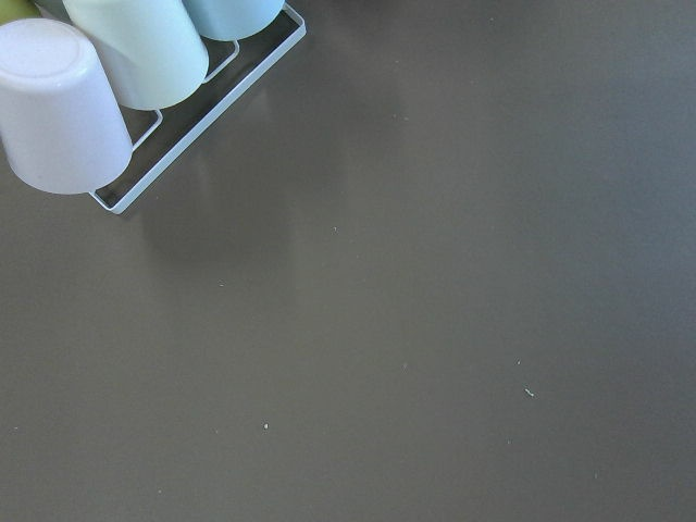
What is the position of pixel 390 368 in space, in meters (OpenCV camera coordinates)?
(0.034, 0.083, 0.400)

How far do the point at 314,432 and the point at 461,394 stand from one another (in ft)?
0.390

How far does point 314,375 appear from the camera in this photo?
400mm

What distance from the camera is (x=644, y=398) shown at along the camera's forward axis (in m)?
0.394

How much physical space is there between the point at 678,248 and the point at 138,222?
17.42 inches

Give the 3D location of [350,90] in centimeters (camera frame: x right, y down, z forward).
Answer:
(0.2, -14.7, 43.1)

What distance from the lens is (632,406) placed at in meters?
0.394

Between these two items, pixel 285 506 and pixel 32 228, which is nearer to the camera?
pixel 285 506

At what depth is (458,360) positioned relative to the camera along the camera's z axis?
15.75 inches

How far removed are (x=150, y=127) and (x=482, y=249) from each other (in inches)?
11.48

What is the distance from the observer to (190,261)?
1.356 feet

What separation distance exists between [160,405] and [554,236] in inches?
13.53

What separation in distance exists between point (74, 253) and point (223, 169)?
14.0 centimetres

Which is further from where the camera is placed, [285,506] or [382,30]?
[382,30]

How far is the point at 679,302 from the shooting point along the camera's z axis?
1.325 feet

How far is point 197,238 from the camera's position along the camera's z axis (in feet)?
1.364

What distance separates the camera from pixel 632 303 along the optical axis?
404 mm

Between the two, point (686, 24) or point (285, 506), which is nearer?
point (285, 506)

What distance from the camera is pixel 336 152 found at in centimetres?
42.4

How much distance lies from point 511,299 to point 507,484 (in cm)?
14.2

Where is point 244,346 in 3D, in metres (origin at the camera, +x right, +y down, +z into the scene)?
(-0.083, 0.067, 0.404)
